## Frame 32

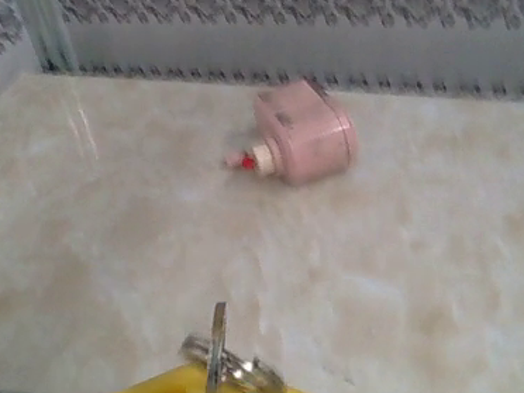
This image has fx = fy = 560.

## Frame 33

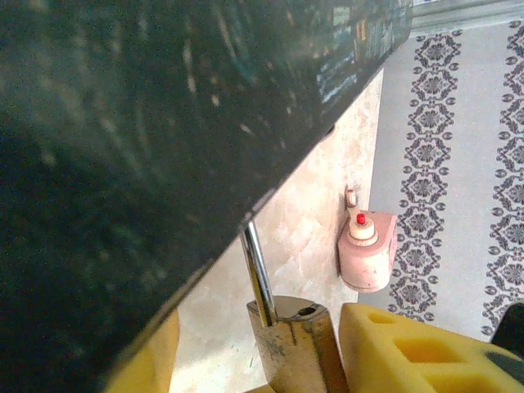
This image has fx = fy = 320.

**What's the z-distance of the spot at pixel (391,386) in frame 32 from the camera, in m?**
0.333 m

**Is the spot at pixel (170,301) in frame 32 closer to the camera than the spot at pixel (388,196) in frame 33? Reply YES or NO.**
YES

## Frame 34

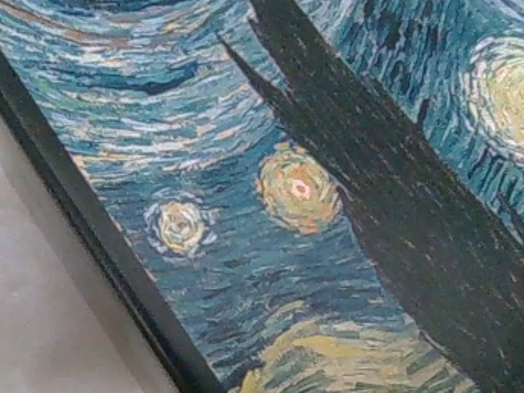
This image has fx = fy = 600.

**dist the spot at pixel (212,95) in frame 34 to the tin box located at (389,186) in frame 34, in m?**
0.033 m

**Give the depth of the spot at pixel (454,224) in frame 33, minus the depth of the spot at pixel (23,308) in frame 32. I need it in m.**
0.111 m

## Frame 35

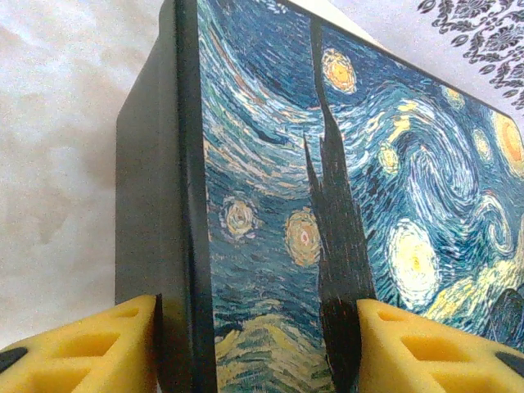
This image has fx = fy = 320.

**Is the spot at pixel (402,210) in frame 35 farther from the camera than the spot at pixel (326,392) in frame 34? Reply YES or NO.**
YES

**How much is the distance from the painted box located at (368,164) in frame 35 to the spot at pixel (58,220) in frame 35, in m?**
0.123 m

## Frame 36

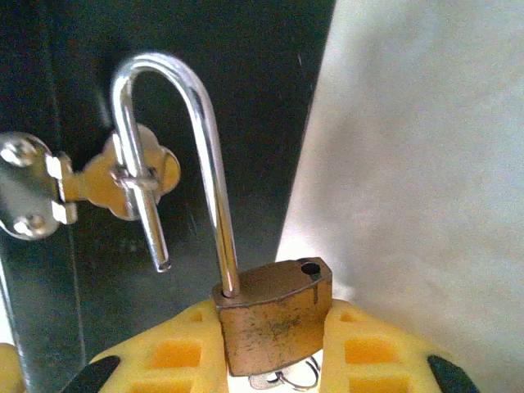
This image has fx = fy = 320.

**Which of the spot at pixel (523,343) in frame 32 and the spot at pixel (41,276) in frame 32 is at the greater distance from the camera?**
The spot at pixel (41,276) in frame 32

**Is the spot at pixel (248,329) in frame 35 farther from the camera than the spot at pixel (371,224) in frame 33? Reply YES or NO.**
NO

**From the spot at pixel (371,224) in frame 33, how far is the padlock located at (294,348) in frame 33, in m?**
0.284 m

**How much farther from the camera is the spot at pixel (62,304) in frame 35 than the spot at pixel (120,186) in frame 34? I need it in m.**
0.033 m

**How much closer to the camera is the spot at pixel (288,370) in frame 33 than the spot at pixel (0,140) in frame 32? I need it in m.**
0.496 m

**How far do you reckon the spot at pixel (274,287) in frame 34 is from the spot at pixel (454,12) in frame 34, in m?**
0.070 m

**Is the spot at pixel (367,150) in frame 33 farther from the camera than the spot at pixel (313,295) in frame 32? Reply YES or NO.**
YES

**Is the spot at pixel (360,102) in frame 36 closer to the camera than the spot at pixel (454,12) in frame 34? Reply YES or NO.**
YES

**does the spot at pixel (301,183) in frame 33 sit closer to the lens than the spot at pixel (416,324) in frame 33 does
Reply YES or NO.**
NO

